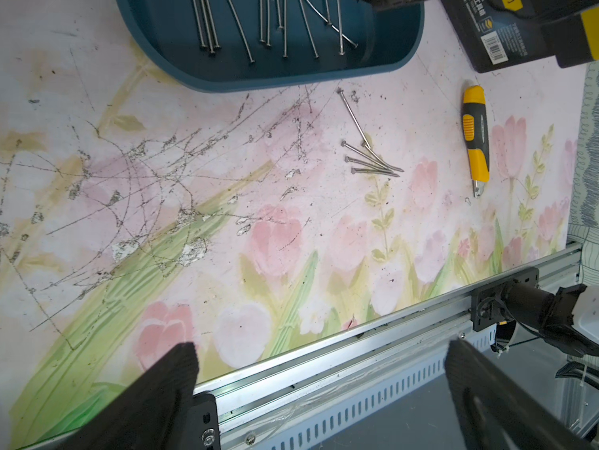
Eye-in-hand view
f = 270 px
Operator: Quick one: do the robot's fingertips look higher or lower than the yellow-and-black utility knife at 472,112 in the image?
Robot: lower
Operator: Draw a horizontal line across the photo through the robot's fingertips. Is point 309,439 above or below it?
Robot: below
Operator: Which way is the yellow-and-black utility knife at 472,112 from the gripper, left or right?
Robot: right
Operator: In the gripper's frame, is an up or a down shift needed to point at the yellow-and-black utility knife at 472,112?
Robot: up
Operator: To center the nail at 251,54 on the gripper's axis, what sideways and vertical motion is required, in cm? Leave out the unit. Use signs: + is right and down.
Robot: -6.4, -9.4
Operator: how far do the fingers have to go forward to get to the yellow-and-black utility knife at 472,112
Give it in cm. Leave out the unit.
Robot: 32.6
